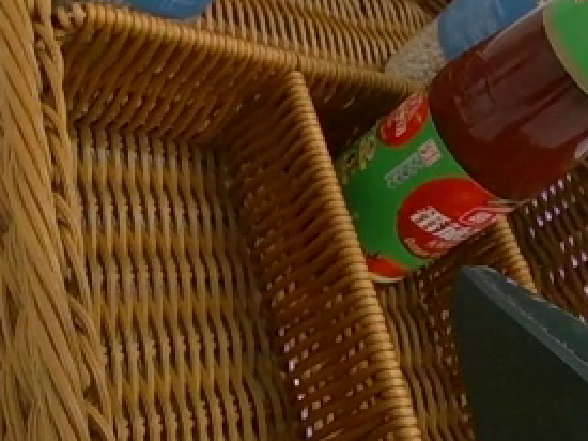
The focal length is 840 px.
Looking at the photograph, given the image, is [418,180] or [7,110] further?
[418,180]

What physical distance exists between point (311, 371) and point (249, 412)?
2.4 cm

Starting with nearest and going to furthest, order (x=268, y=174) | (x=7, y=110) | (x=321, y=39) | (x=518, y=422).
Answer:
(x=518, y=422) < (x=7, y=110) < (x=268, y=174) < (x=321, y=39)

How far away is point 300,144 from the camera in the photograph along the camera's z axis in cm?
28.6

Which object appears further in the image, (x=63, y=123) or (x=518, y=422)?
(x=63, y=123)

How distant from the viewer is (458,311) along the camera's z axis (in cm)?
14.8

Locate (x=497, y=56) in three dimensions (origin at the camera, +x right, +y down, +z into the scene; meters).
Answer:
(0.062, -0.050, 0.258)

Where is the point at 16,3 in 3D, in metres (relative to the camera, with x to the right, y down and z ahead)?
(-0.078, -0.061, 0.227)

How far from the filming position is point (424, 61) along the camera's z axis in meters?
0.390

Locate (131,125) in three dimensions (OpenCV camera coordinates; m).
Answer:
(-0.058, -0.034, 0.295)

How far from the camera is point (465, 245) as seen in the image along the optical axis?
0.339 meters

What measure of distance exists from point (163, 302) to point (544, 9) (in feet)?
0.496

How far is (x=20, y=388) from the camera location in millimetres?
218

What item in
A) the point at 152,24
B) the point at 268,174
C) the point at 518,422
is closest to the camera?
the point at 518,422

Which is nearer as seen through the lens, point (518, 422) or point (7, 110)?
point (518, 422)

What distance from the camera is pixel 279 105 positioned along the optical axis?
293 mm

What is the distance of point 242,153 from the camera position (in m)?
0.312

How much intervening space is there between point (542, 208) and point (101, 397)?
11.15 inches

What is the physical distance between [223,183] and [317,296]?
0.221ft

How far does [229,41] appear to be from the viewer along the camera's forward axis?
273 millimetres

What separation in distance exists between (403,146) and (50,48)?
0.119 meters

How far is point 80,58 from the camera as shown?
0.841 feet

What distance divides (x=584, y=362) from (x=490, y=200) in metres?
0.179
